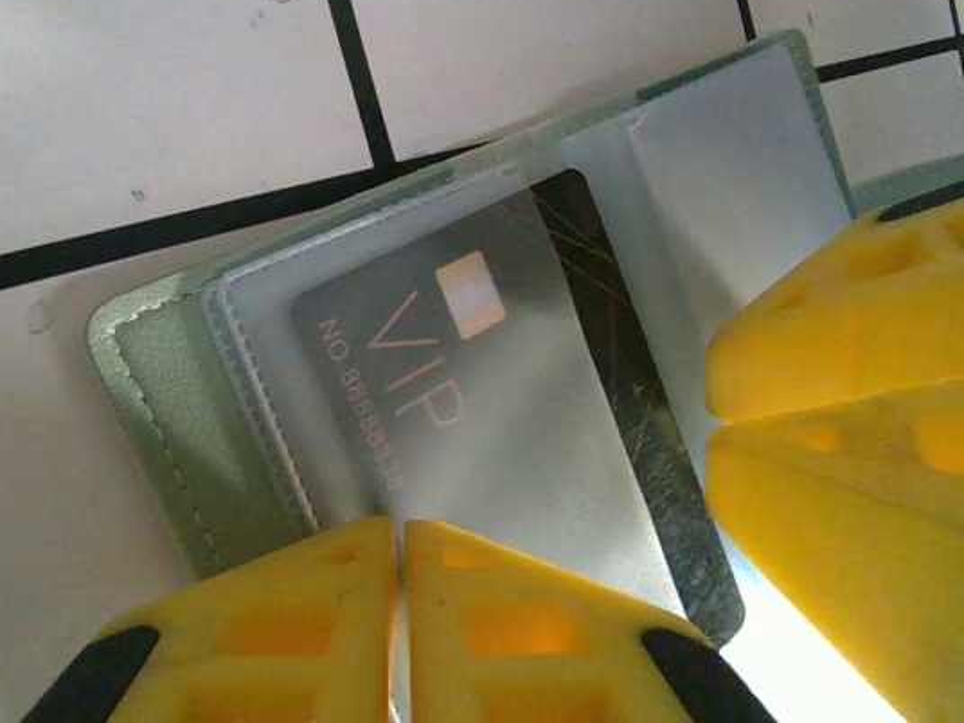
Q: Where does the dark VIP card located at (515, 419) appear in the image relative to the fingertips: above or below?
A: above
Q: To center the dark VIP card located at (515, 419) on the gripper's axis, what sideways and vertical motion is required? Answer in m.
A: 0.017 metres to the right, 0.010 metres up
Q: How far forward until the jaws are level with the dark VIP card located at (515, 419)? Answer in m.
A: 0.016 metres
